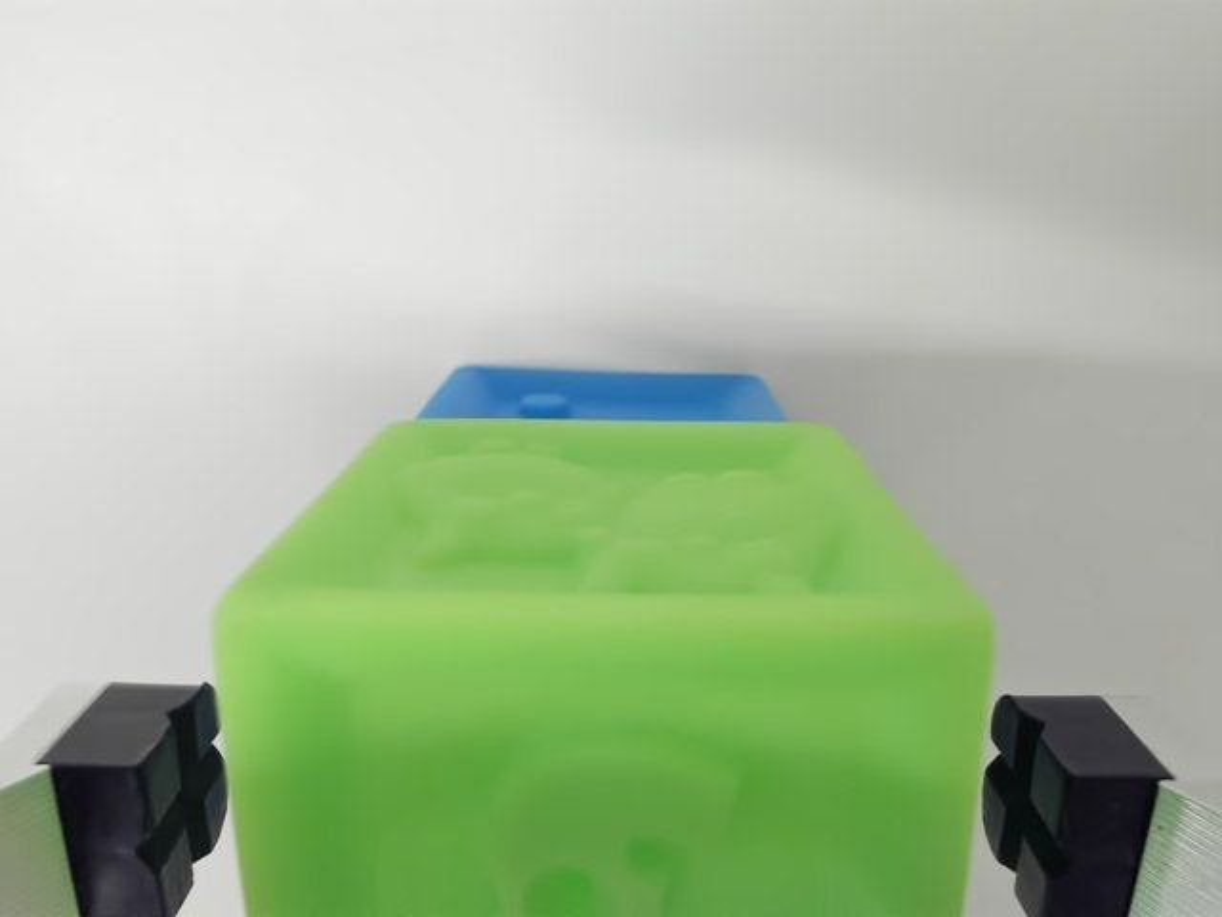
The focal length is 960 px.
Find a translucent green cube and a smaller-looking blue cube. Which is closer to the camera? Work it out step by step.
Translucent green cube: pixel (554, 669), depth ≈ 6.9 cm
Smaller-looking blue cube: pixel (478, 390), depth ≈ 15.3 cm
Depths: 6.9 < 15.3
Closer to the camera: translucent green cube
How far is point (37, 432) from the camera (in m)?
0.170
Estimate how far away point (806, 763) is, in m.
0.072
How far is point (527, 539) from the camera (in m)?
0.082
